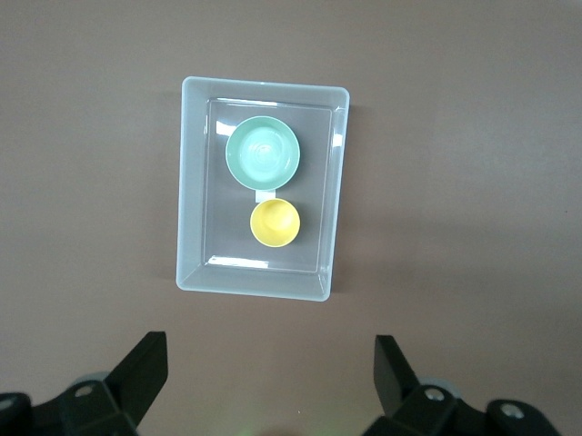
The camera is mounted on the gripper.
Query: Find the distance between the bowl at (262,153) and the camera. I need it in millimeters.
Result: 617 mm
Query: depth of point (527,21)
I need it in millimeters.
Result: 579 mm
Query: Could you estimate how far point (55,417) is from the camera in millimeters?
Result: 100 mm
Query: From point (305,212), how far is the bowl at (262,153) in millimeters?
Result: 129 mm
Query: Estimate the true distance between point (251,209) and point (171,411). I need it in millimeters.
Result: 442 mm
